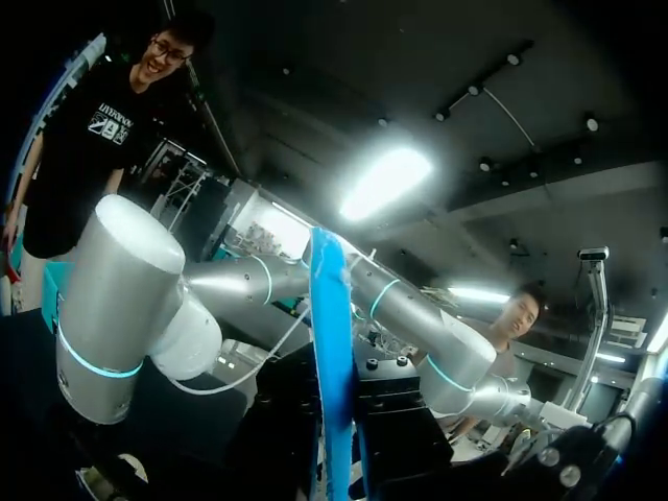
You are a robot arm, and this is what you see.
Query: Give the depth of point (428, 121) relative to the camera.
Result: ~6 feet
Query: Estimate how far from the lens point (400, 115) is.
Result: ~6 feet
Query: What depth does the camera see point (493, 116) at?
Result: ~4 feet
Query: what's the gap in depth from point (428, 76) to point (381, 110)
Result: ~2 feet
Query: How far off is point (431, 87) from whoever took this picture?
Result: ~4 feet
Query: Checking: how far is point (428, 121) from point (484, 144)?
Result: ~2 feet
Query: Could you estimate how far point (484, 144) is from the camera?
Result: ~5 feet
